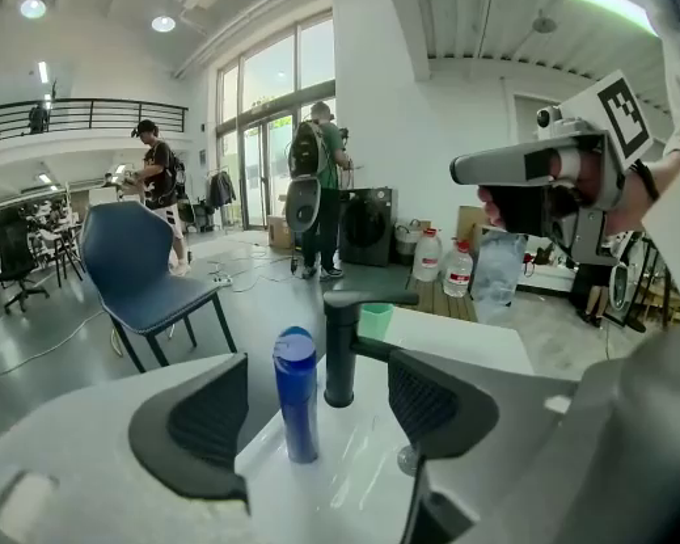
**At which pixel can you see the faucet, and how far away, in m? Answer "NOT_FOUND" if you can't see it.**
(341, 349), 0.23 m

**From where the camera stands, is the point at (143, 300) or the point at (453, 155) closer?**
The point at (143, 300)

